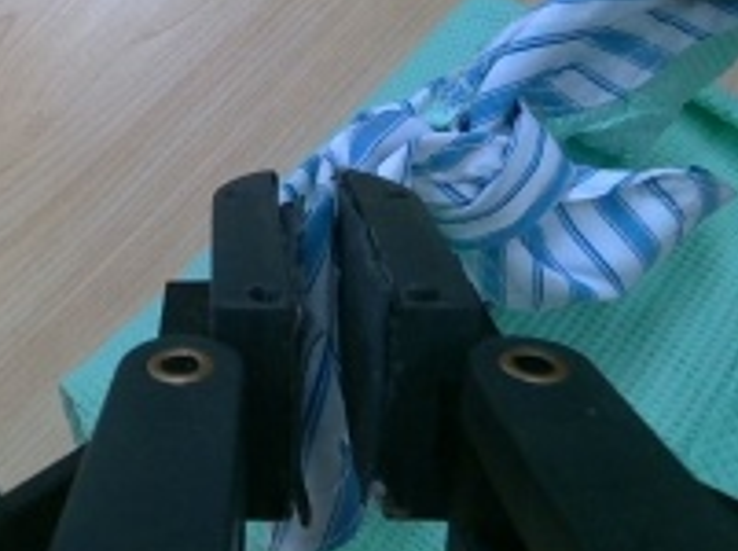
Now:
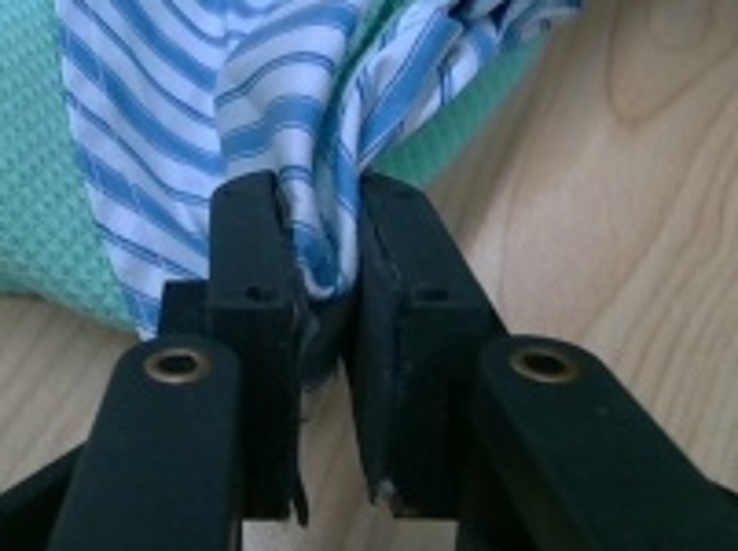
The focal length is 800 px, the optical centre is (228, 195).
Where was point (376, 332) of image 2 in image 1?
on the gripper
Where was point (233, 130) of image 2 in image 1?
hidden
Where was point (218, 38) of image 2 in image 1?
hidden
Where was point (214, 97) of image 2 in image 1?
hidden
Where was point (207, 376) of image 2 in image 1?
on the gripper
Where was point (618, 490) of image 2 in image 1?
on the gripper
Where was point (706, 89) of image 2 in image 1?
out of view
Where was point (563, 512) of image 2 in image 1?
on the gripper
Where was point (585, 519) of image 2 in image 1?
on the gripper
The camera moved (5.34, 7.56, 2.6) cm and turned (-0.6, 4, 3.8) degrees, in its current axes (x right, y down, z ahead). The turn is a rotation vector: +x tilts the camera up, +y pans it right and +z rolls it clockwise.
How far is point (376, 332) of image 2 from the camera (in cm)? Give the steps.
Match in image 1: it moves with the camera, so can't triangulate
Estimated depth ≈ 8.2 cm
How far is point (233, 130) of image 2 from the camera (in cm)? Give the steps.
Match in image 1: hidden, so can't triangulate
Estimated depth ≈ 12.4 cm
